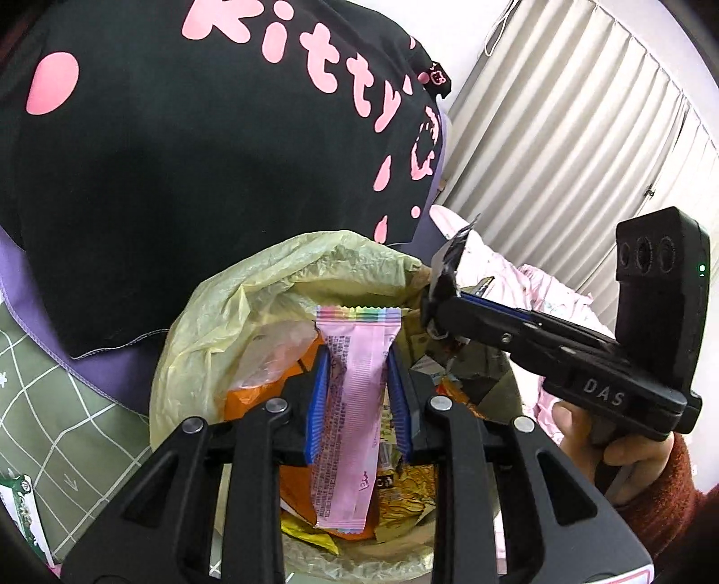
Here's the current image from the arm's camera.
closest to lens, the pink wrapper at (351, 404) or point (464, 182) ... the pink wrapper at (351, 404)
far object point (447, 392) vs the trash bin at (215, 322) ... point (447, 392)
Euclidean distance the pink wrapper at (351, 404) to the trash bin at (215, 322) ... 7.5 cm
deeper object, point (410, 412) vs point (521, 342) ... point (521, 342)
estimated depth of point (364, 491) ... 9.7 cm
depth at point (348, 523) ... 9.3 cm
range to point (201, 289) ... 13.6 cm
